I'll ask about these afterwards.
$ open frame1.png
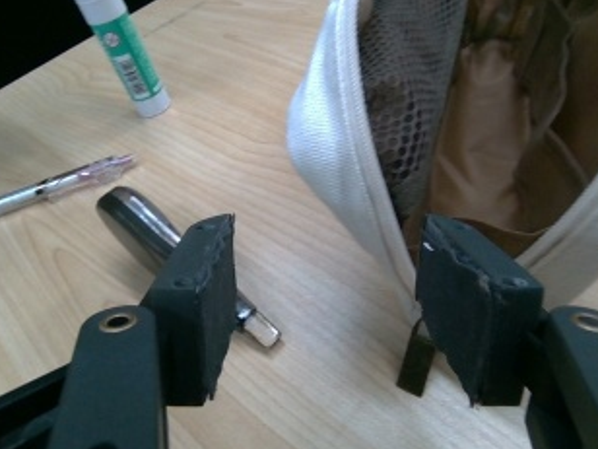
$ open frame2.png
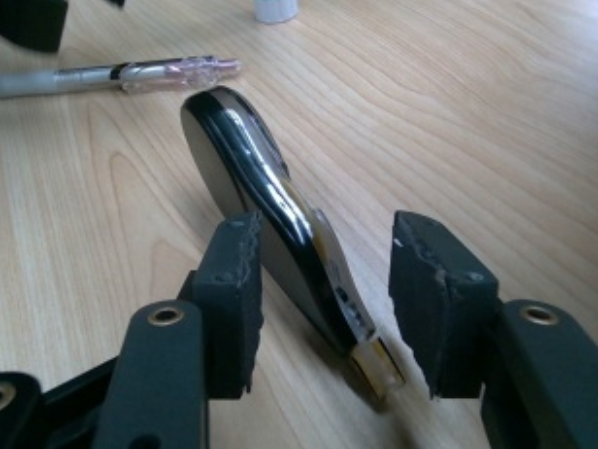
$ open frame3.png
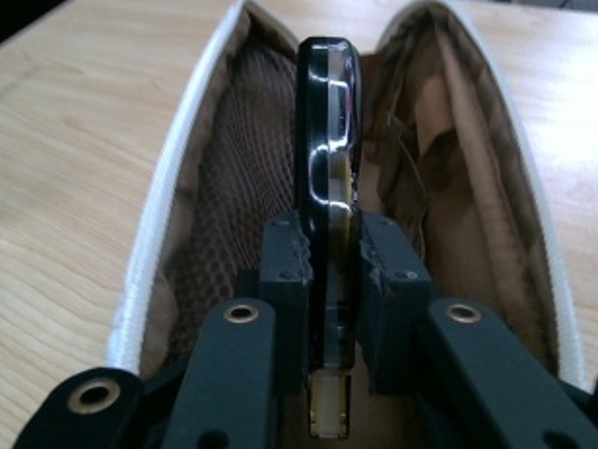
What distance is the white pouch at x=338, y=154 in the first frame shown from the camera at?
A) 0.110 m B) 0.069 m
A
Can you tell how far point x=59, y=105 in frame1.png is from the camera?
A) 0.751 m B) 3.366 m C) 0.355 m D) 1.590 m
C
